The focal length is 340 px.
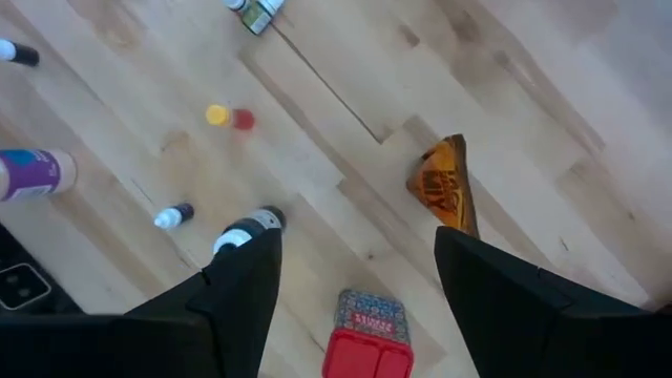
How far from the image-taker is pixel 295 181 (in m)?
0.329

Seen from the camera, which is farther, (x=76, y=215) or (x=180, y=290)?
(x=76, y=215)

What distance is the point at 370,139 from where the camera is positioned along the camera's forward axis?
1.035ft

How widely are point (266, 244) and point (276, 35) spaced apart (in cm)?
27.5

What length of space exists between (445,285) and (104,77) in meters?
0.383

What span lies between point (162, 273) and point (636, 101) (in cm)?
47.3

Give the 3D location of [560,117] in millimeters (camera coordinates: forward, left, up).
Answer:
(293, -195, 60)

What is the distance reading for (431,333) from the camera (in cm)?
33.1

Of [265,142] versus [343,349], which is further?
[265,142]

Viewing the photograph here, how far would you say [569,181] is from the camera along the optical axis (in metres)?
0.298

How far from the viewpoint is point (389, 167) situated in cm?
31.7

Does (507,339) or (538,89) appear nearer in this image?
(507,339)

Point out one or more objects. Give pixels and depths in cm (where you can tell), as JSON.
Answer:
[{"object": "amber packet", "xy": [444, 184], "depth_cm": 25.2}, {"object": "purple-labelled jar", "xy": [34, 172], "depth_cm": 30.9}, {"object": "orange-capped red bottle", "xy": [228, 117], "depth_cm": 27.1}, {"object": "red tin", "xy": [361, 338], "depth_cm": 25.8}, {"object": "white cap", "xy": [175, 214], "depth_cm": 31.5}, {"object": "larger dark bottle", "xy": [249, 231]}]

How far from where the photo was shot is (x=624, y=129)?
11.32 inches

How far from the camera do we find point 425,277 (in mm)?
325

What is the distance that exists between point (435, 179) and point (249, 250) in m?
0.202

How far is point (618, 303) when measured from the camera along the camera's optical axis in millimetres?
64

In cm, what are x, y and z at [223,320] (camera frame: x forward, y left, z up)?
(6.2, 2.0, -2.5)
